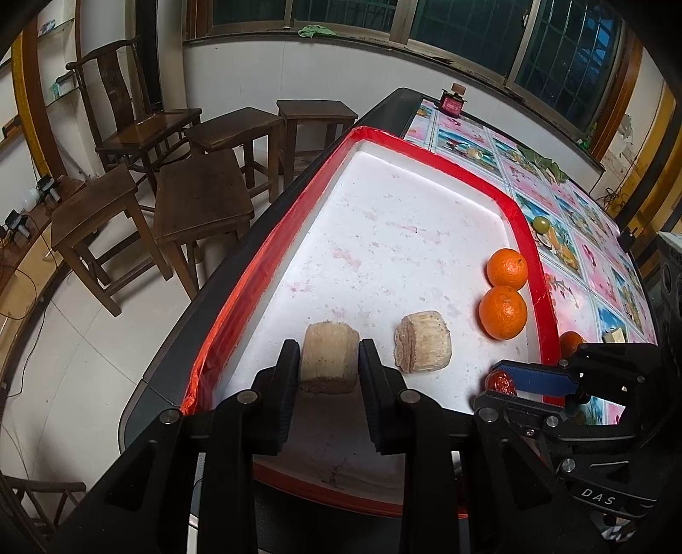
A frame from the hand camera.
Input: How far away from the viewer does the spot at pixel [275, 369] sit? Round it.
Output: ~10 centimetres
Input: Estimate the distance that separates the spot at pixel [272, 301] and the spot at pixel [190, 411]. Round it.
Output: ~8 centimetres
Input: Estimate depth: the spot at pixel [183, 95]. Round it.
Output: ~123 centimetres
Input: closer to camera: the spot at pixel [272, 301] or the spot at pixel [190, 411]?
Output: the spot at pixel [190, 411]
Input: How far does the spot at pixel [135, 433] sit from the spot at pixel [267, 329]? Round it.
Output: ~10 centimetres
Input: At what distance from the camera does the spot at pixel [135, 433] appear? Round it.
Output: ~9 centimetres
